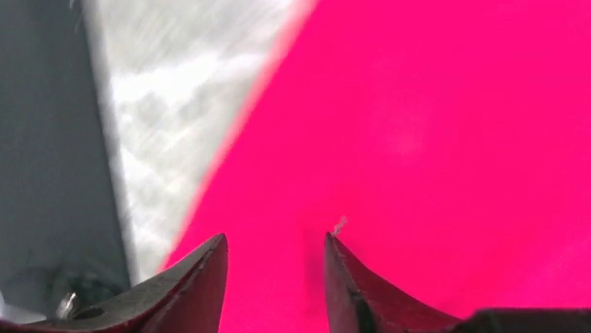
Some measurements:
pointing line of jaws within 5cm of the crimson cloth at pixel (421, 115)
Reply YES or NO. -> NO
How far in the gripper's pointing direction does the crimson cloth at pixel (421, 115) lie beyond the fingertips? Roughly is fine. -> 7cm
